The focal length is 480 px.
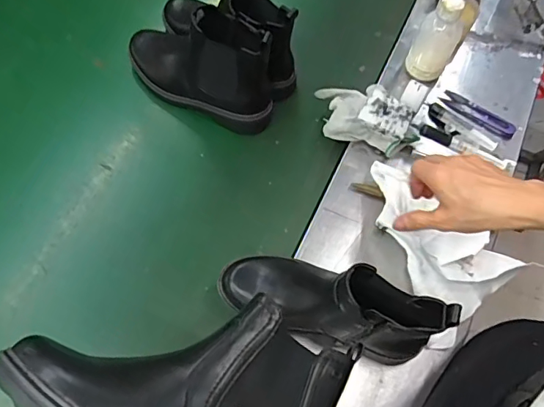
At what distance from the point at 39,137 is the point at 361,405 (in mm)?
586

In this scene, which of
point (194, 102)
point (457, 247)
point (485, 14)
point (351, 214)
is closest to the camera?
point (457, 247)

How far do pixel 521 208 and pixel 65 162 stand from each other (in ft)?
1.982

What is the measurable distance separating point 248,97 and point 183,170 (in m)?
0.144

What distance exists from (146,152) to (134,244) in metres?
0.146

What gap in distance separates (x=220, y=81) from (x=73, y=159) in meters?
0.248

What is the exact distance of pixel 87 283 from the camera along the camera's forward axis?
2.092 ft

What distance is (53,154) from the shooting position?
71.8 cm

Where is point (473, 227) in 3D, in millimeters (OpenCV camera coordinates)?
(189, 22, 453)

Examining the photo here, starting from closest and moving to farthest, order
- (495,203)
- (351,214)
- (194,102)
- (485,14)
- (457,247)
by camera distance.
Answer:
(495,203), (457,247), (351,214), (194,102), (485,14)

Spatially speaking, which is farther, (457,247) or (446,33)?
(446,33)

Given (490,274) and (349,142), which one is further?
(349,142)

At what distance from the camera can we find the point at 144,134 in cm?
73.9

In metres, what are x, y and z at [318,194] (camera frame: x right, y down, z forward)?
(0.067, -0.013, 0.694)

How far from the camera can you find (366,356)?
0.566 m

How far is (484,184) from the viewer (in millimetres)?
451

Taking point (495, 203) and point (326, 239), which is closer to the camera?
point (495, 203)

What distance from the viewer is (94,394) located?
1.055 ft

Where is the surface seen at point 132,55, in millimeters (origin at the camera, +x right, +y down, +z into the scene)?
(-226, -241, 782)

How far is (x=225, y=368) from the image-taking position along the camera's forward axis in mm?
352

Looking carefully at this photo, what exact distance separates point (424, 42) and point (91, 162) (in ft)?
1.724

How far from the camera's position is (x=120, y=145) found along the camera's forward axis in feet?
2.397

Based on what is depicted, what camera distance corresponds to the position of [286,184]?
2.330 ft
